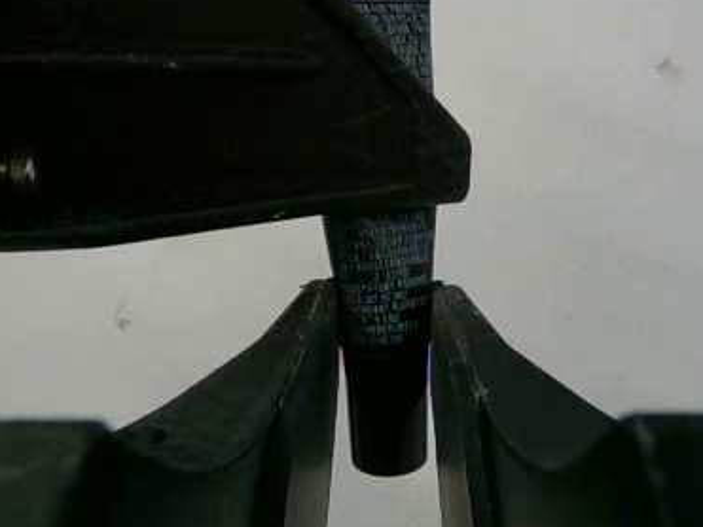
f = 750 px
**Question:** Does point (224, 436) appear closer to the camera than point (330, 355) in this picture? Write 1 for yes and 0 for no.
**Answer:** 1

**Question:** Say the depth of point (614, 105).
**Answer:** Its depth is about 42.1 centimetres.

**Question:** Find out if point (366, 287) is farther than 9 centimetres from the camera
Write 1 for yes and 0 for no.
**Answer:** 1

**Question:** Based on this photo, what's the distance between point (351, 389) and point (330, 355)?
**Answer:** Around 1.1 centimetres.

**Question:** What's the spatial distance between point (224, 436) and point (328, 363)?
**Answer:** About 5.9 centimetres.

**Question:** Between point (294, 270) and point (614, 105), what's the distance?
**Answer:** ~20.8 centimetres

**Question:** Tell me the distance from the viewpoint to point (351, 389).
**Answer:** Its depth is about 14.2 centimetres.

